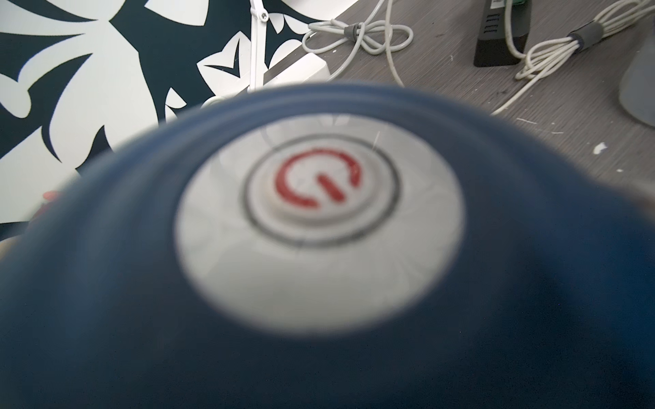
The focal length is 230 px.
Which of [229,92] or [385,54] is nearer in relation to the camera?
[385,54]

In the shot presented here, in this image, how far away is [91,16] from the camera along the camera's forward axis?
13.54 inches

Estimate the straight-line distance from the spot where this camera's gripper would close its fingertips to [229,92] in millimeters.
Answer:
529

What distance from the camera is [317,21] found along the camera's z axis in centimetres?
50.9

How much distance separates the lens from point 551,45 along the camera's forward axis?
0.245 m

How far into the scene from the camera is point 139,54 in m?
0.393

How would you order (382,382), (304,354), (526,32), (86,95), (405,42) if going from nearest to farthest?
(382,382) < (304,354) < (526,32) < (405,42) < (86,95)

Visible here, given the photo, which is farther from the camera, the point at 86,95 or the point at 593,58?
the point at 86,95

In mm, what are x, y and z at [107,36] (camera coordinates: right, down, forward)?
(-360, -239, 363)

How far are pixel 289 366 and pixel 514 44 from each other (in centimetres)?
34.3

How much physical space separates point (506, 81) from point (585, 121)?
0.269ft

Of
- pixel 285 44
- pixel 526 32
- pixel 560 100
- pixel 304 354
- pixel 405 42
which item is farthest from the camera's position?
pixel 285 44

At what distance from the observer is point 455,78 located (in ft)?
0.914

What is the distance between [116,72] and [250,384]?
0.525m

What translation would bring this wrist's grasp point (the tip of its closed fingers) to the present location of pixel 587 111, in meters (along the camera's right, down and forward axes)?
(0.229, -0.123, 0.111)

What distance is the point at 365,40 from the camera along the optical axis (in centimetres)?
38.0

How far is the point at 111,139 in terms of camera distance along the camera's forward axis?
43.0 centimetres

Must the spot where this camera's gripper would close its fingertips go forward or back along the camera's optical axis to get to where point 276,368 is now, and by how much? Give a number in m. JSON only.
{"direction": "back", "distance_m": 0.030}

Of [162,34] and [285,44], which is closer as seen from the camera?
[162,34]

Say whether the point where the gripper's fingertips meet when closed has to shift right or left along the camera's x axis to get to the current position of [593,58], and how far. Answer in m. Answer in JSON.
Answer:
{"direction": "right", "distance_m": 0.264}

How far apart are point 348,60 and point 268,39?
22.5 centimetres

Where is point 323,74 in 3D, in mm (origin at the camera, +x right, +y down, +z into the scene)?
(-15, -183, 365)

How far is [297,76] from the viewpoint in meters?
0.356

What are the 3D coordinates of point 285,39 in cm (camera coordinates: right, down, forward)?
(-10.5, -32.0, 49.5)

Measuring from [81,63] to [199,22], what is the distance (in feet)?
0.630

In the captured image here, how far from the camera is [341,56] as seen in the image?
390 millimetres

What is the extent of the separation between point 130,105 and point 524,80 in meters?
0.606
